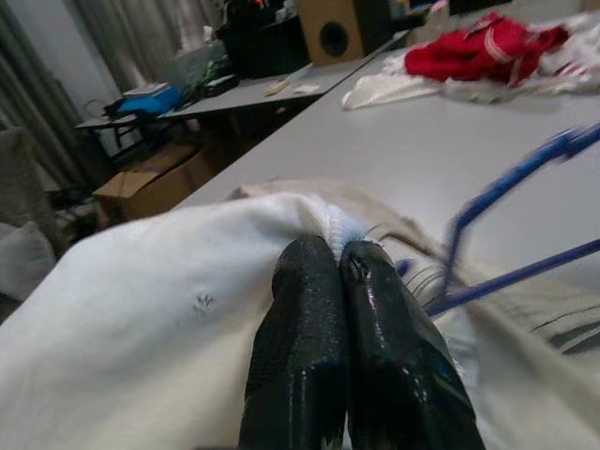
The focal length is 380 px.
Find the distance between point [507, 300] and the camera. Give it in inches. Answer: 11.2 in or so.
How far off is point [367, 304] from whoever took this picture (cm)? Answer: 6.8 cm, roughly.
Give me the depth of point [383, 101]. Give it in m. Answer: It's about 0.815 m away.
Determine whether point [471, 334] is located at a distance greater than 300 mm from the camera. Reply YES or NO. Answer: NO
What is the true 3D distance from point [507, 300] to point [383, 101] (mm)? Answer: Close to 621 mm.
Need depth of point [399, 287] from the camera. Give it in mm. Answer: Point [399, 287] sits about 74 mm away.
